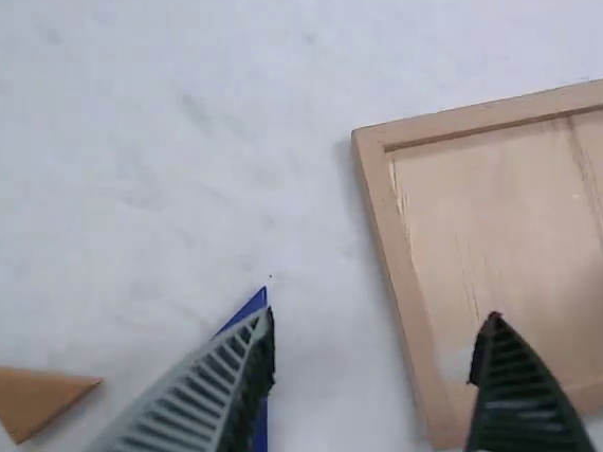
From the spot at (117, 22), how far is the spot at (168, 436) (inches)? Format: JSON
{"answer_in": 7.1}
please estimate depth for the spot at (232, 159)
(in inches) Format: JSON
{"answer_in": 7.6}
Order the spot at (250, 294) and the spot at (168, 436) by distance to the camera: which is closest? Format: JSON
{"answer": "spot at (168, 436)"}
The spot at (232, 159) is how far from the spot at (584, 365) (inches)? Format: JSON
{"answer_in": 6.2}
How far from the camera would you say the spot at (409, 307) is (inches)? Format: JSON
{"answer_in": 7.2}
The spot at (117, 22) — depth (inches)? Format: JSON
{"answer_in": 8.0}
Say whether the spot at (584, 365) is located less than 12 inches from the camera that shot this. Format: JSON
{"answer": true}
